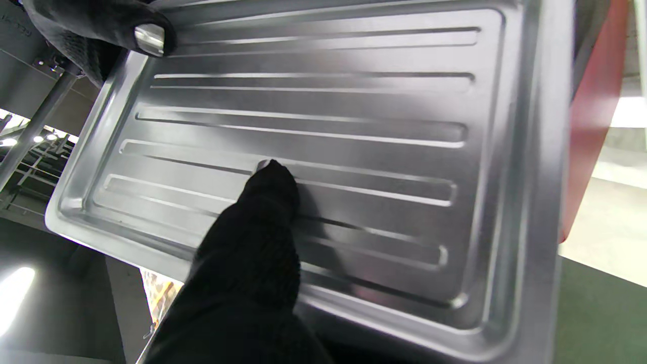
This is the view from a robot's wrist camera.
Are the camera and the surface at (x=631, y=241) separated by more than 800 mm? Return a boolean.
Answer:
false
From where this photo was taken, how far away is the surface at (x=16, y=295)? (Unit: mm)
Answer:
2747 mm
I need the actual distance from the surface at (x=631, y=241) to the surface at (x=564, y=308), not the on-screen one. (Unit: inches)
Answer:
5.4 in
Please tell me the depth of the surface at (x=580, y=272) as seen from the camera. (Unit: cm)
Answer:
42.3 cm
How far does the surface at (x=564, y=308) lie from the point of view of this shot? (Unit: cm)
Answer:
41.7 cm
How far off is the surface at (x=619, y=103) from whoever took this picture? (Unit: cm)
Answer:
30.3 cm
